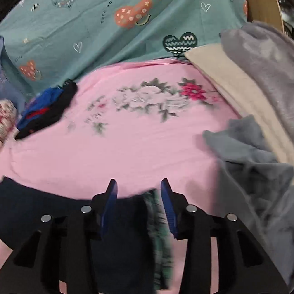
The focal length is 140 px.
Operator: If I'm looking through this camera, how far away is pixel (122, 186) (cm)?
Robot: Around 20.2 centimetres.
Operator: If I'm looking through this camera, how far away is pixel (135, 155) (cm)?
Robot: Around 24.0 centimetres.
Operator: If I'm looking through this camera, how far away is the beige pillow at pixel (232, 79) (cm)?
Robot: Around 23.2 centimetres.
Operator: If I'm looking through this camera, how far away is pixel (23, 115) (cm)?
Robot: Around 38.8 centimetres.
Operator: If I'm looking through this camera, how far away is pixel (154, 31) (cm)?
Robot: Around 41.8 centimetres.
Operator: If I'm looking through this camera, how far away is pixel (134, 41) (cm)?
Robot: Around 44.6 centimetres.
